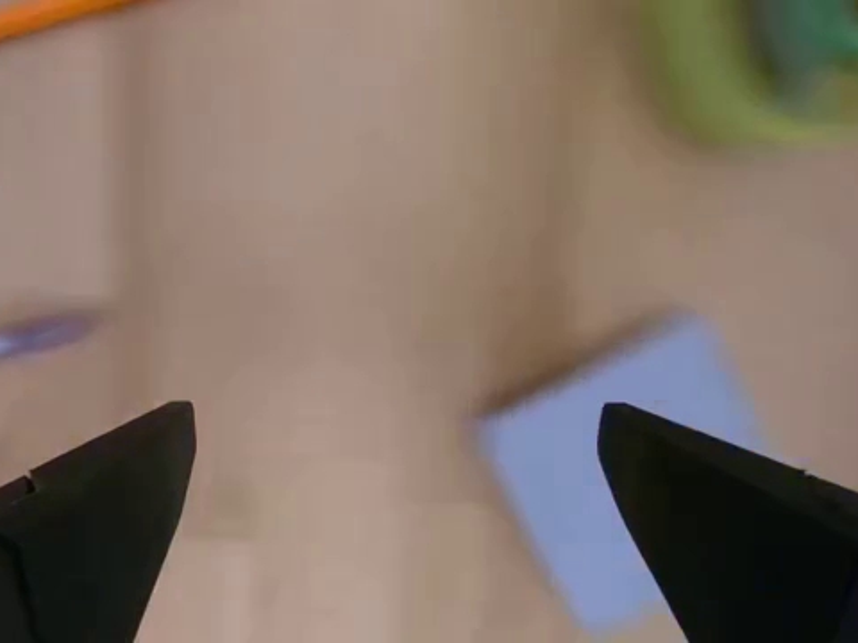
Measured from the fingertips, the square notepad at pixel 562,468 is 8.8 cm away.
